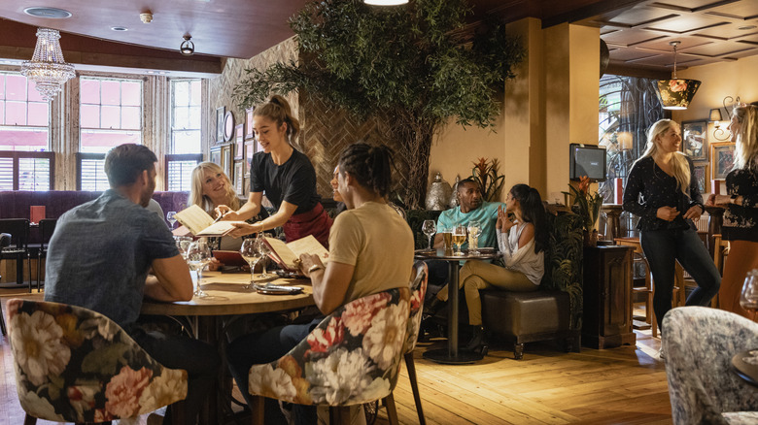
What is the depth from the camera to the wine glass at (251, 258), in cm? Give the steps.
Edges: (243, 240), (253, 287)
True size across the line of sight ~ 20.3 cm
Size in the image = sqrt((253 - 243)**2 + (287 - 240)**2) = 48 px
Focal length ~ 690 px
Depth = focal length * true size / size in the image = 690 * 20.3 / 48 = 291.8 cm
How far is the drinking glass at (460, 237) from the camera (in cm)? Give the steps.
Edges: (460, 224), (460, 253)
True size across the line of sight ~ 18.9 cm
Size in the image = 253 - 224 = 29 px
Depth = focal length * true size / size in the image = 690 * 18.9 / 29 = 449.7 cm
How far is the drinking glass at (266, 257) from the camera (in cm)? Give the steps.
Edges: (257, 234), (268, 279)
True size across the line of sight ~ 20.0 cm
Size in the image = sqrt((268 - 257)**2 + (279 - 234)**2) = 46 px
Depth = focal length * true size / size in the image = 690 * 20.0 / 46 = 300.0 cm
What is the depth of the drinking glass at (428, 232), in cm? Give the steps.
Edges: (429, 219), (429, 249)
True size across the line of sight ~ 21.4 cm
Size in the image = 249 - 219 = 30 px
Depth = focal length * true size / size in the image = 690 * 21.4 / 30 = 492.2 cm
